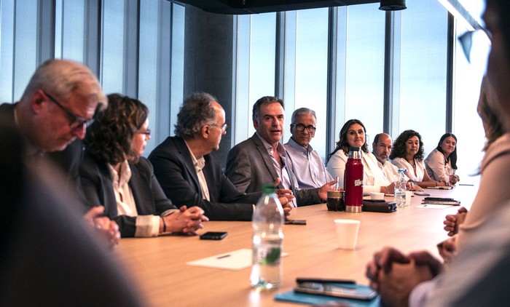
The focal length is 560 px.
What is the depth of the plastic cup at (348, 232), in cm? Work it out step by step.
Edge pixels: (347, 219), (347, 249)
Physical size across the view ≈ 12.1 cm
Size in the image = 249 - 219 = 30 px
Depth = focal length * physical size / size in the image = 560 * 12.1 / 30 = 225.9 cm
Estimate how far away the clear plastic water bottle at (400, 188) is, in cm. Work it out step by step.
Edge pixels: (400, 168), (400, 207)
Physical size across the view ≈ 29.9 cm
Size in the image = 207 - 168 = 39 px
Depth = focal length * physical size / size in the image = 560 * 29.9 / 39 = 429.3 cm
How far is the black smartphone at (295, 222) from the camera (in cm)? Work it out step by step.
Edge pixels: (284, 222), (306, 222)
Physical size across the view ≈ 11.9 cm
Size in the image = 306 - 284 = 22 px
Depth = focal length * physical size / size in the image = 560 * 11.9 / 22 = 302.9 cm
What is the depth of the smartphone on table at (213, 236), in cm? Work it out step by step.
Edge pixels: (199, 235), (226, 235)
Physical size across the view ≈ 11.9 cm
Size in the image = 226 - 199 = 27 px
Depth = focal length * physical size / size in the image = 560 * 11.9 / 27 = 246.8 cm
